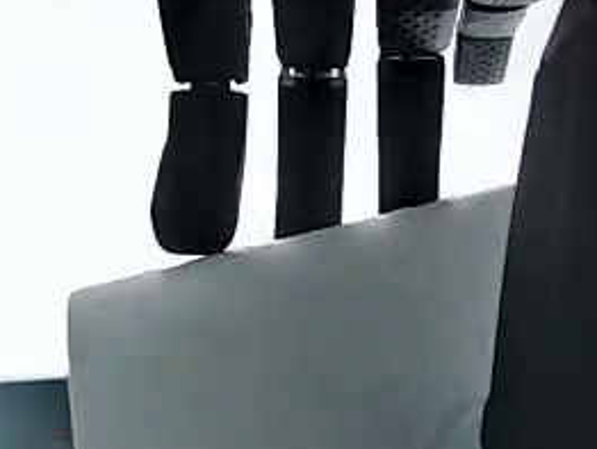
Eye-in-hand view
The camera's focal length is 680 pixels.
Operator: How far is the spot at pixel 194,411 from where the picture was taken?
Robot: approximately 10.0 centimeters
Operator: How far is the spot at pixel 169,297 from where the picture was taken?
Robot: approximately 10.8 centimeters
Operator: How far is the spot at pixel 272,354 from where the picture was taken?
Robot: approximately 10.3 centimeters
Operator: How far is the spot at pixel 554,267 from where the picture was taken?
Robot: approximately 6.2 centimeters
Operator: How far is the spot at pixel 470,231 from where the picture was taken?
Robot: approximately 10.9 centimeters
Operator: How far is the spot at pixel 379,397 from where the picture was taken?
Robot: approximately 9.7 centimeters
